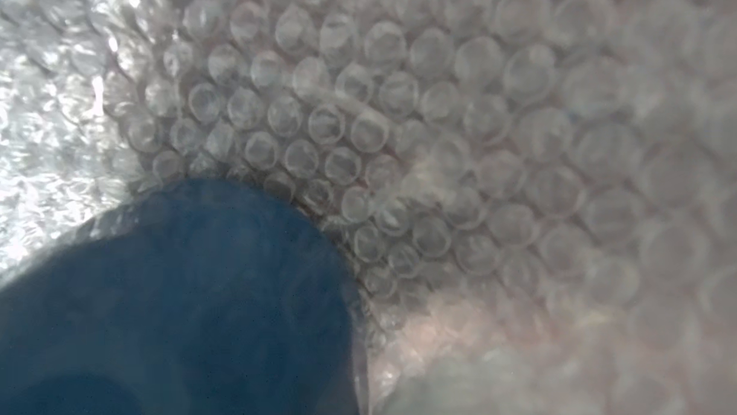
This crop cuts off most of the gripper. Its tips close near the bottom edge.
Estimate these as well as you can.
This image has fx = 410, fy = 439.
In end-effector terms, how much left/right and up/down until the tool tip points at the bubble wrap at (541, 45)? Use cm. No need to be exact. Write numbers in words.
right five centimetres, then up seven centimetres
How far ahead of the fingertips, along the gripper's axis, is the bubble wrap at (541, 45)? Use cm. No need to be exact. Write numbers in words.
three centimetres
